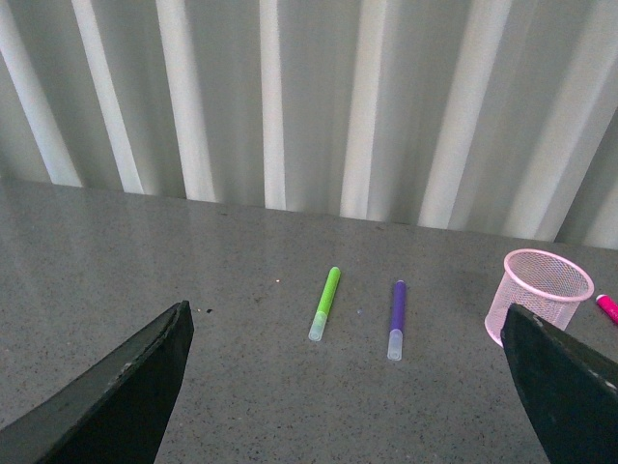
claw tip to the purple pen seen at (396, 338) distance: 38 cm
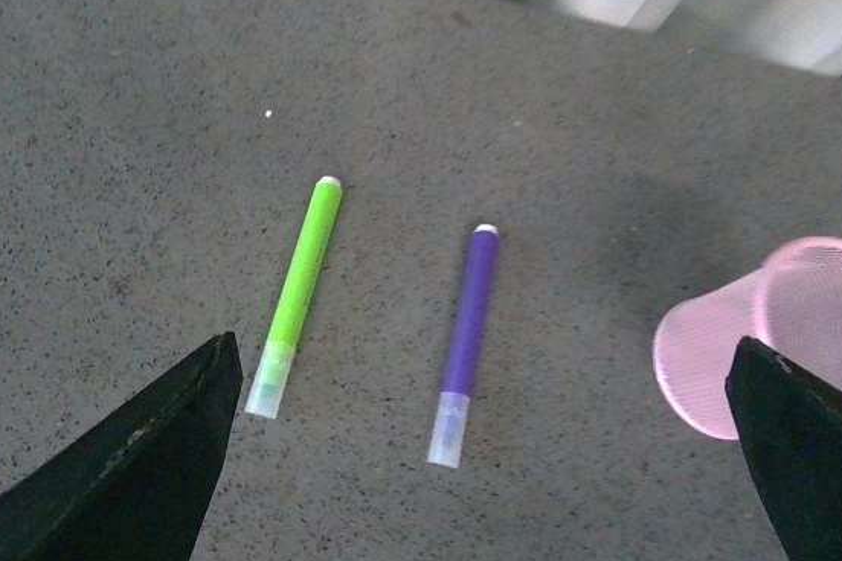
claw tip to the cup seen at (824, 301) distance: 28 cm
